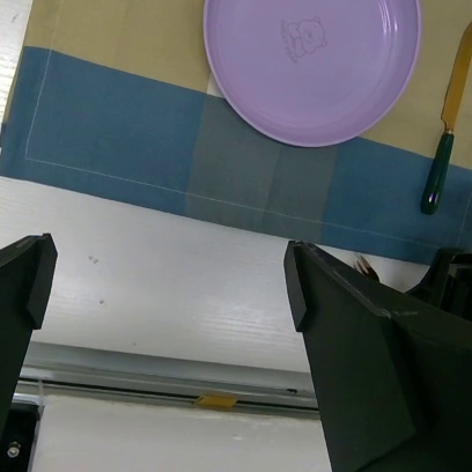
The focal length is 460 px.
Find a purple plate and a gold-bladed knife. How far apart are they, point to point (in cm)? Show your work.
Purple plate: at (312, 27), depth ≈ 40.6 cm
Gold-bladed knife: at (435, 182), depth ≈ 44.8 cm
Offset across the image ≈ 19.2 cm
Depth offset = 44.8 − 40.6 = 4.2 cm
Total distance = √(offset across the image² + depth offset²) = √(19.2² + 4.2²) = 19.7 cm
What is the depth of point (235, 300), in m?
0.434
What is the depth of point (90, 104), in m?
0.384
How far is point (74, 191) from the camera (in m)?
0.392
